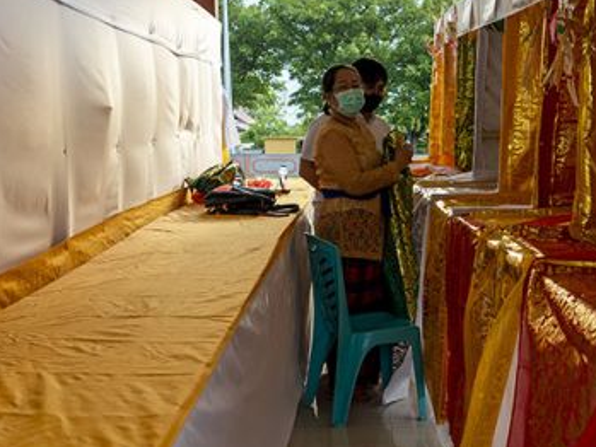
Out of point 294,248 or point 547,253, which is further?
point 294,248

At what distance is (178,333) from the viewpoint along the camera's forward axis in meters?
1.88

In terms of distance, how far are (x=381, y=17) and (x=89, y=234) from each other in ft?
26.6

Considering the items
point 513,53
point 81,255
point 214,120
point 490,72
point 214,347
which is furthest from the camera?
point 214,120

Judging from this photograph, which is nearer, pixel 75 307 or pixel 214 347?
pixel 214 347

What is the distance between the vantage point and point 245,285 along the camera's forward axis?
238 centimetres

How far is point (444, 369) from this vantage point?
286 cm

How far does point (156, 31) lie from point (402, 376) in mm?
1957

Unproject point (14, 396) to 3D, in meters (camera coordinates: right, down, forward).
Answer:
(-0.49, 0.30, 1.47)

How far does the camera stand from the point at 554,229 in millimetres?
2490

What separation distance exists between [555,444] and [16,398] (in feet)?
3.43

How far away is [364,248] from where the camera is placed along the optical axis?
10.5 feet

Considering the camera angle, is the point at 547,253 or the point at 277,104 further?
the point at 277,104

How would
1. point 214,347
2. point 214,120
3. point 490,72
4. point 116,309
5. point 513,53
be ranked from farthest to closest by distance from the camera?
point 214,120, point 490,72, point 513,53, point 116,309, point 214,347

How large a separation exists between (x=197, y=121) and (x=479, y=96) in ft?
5.62

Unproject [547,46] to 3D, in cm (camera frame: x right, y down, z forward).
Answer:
(91, -64, 296)

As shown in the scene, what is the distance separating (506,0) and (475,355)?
5.45ft

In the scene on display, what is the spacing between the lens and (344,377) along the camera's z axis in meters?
3.12

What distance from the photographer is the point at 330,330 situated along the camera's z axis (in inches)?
130

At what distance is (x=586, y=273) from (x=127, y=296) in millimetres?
1200

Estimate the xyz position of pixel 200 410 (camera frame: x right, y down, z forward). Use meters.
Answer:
(-0.18, 0.35, 1.54)

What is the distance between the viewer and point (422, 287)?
360 cm

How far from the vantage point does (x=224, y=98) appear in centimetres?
641
